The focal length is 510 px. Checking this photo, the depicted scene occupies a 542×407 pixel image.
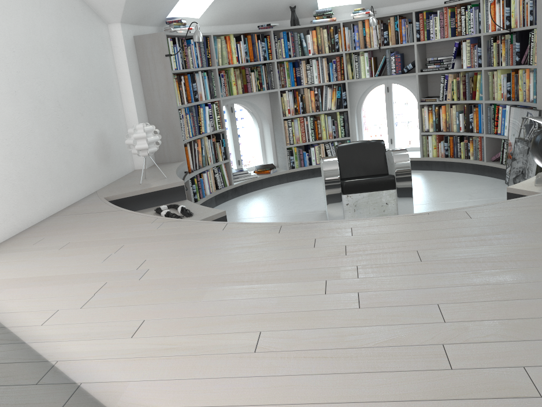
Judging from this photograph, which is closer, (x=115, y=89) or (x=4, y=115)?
(x=4, y=115)

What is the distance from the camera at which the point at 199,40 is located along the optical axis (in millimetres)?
5247

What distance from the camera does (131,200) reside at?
4358 millimetres

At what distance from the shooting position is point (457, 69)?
6.15 m

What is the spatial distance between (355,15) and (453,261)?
17.3 ft

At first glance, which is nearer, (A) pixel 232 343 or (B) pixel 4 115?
(A) pixel 232 343

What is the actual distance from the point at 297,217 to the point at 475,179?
2.26m

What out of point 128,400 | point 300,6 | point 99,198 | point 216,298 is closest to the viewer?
point 128,400

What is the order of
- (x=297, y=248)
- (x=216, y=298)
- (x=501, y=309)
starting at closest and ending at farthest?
(x=501, y=309), (x=216, y=298), (x=297, y=248)

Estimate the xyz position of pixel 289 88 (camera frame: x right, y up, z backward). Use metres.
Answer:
(0.25, 1.53, -6.81)

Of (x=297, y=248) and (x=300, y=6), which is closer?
(x=297, y=248)

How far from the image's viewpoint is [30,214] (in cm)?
361

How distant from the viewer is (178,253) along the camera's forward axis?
2.67m

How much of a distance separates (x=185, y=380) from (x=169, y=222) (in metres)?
1.81

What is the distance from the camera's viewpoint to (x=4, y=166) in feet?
11.1

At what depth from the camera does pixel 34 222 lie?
12.0 feet

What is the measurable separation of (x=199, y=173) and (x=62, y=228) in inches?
109

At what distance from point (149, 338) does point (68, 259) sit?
1191 millimetres

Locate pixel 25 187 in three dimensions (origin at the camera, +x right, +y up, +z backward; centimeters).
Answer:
(-171, 12, -358)

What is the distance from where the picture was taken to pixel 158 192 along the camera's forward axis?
444 centimetres

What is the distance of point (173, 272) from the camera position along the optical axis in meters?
2.43

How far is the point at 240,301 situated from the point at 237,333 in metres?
0.25

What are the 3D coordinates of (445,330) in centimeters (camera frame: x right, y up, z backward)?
(56, -40, -163)
